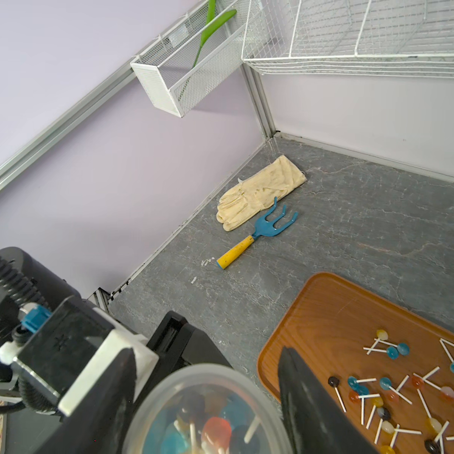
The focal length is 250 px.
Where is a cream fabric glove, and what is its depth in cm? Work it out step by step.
Position in the image: (251, 196)
Edge pixels: (216, 218), (296, 167)
Size in pixels = √((296 - 216)² + (218 - 167)²) = 95 px
Actual size ≈ 24.4 cm
Depth = focal length · actual size / size in pixels = 250 · 24.4 / 95 = 64.2 cm
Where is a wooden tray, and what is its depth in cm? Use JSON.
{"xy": [334, 317], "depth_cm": 43.5}
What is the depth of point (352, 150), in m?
0.635
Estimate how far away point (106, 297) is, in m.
0.737
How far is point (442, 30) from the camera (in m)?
0.361
